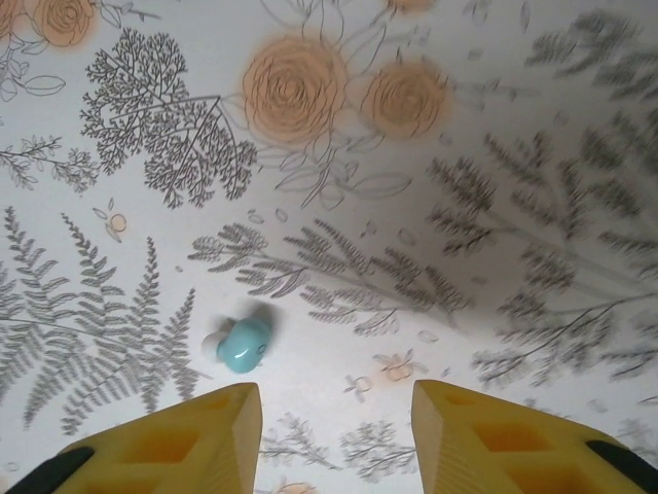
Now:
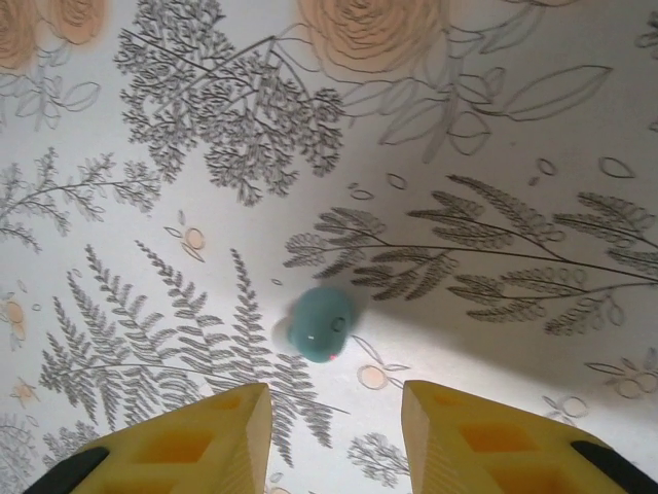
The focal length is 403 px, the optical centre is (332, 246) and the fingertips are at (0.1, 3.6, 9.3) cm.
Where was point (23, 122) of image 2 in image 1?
out of view
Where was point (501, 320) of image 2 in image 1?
[328, 320]
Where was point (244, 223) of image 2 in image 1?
[163, 220]
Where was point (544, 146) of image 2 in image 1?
[371, 215]
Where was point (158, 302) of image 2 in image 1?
[68, 268]
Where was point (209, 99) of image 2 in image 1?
[159, 122]
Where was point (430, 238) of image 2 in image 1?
[294, 258]
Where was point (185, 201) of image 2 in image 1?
[118, 192]
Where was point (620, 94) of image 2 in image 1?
[414, 195]
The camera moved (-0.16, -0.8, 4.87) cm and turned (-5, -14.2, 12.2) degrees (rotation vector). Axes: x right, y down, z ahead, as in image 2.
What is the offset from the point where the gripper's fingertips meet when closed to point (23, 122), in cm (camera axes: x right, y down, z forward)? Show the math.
Same point in image 1: out of view, so can't triangulate
Depth by eye ≈ 16.0 cm
Right of the camera ≈ -12.5 cm
Down from the camera ≈ -5.0 cm
Offset = (right, down, depth) − fingertips = (-12.5, -5.0, 16.0) − (0.1, 3.6, 9.3) = (-12.6, -8.6, 6.7) cm
Would closing now pinch that exact spot? no
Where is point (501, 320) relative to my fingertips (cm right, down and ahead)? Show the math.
Same point in image 1: (328, 320)
Lens distortion: small
Corrected for the turn = (328, 320) rotated by (5, 14.2, -12.2) degrees = (441, 274)
Disparity in x = 441 − 501 = -60 px
Pixels from centre = 441 − 332 = 109 px
Depth = (focal length × move right − pixels from centre × move ahead) ÷ disparity = (403 × (-0.16) − 109 × 4.87) ÷ (-60) = (-64.48 − 530.83) ÷ (-60) = -595.31 ÷ (-60) = 9.9 cm
Right of the camera = (x − centre x) × depth ÷ focal length = (501 − 332) × 9.9 ÷ 403 = 4.2 cm
Down from the camera = (y − centre y) × depth ÷ focal length = (320 − 246) × 9.9 ÷ 403 = 1.8 cm
Offset = (right, down, depth) − fingertips = (4.2, 1.8, 9.9) − (0.1, 3.6, 9.3) = (4.1, -1.8, 0.6) cm
Would closing now pinch that exact spot? maybe
